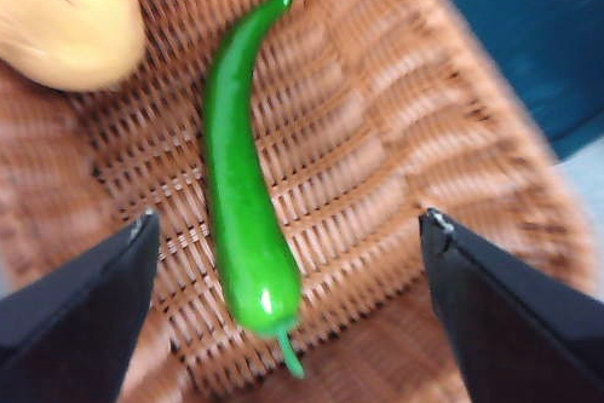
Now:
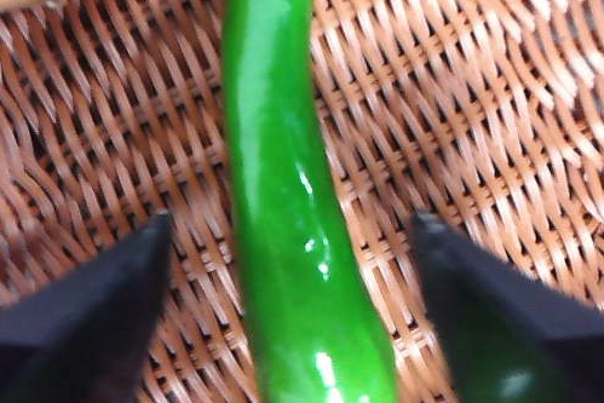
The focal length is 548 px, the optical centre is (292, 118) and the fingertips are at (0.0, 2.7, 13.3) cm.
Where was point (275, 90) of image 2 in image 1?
[233, 126]
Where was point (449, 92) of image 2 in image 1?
[333, 135]
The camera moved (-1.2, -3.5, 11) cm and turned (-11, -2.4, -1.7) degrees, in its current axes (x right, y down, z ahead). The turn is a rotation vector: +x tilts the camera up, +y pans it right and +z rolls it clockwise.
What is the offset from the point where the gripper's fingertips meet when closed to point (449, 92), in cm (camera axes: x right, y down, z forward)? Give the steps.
Match in image 1: (333, 135)
Lens distortion: small
Corrected for the turn = (333, 135) rotated by (11, 2.4, 1.7) degrees = (358, 30)
Parallax in x = 358 - 449 = -91 px
Pixels from centre = 358 - 292 = 66 px
Depth = (focal length * move right - pixels from centre * move ahead) / parallax = (548 * (-1.2) - 66 * 11) / (-91) = (-657.6 - 726) / (-91) = -1383.6 / (-91) = 15.2 cm
Right of the camera = (x - centre x) * depth / focal length = (449 - 292) * 15.2 / 548 = 4.4 cm
Down from the camera = (y - centre y) * depth / focal length = (92 - 118) * 15.2 / 548 = -0.7 cm
Offset = (right, down, depth) - fingertips = (4.4, -0.7, 15.2) - (0.0, 2.7, 13.3) = (4.4, -3.4, 1.9) cm
Between the fingers? no
